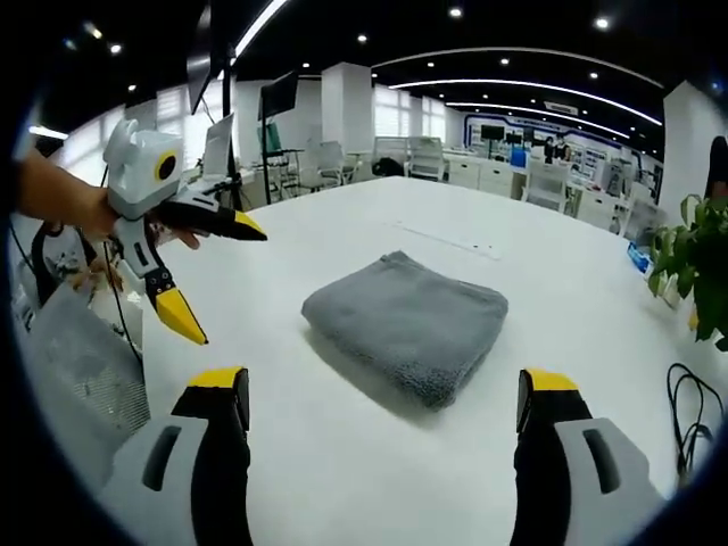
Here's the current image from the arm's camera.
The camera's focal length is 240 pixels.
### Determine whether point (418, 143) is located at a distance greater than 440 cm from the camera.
No.

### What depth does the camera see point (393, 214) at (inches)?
25.9 in.

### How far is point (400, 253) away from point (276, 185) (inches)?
91.9 in.

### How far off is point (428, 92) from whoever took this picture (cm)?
548.2 cm.

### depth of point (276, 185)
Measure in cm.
226.7 cm.

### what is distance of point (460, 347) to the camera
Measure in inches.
7.7 in.

